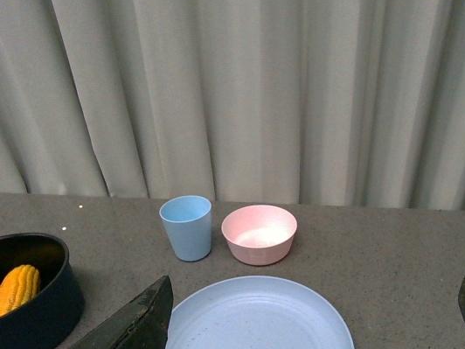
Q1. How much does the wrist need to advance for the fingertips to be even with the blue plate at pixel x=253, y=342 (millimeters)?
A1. Roughly 198 millimeters

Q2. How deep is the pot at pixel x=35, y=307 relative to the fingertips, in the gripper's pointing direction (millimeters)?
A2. Roughly 191 millimeters

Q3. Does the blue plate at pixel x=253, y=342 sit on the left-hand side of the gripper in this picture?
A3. Yes

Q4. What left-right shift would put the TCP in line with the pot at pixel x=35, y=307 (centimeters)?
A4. Left 27.4 centimeters

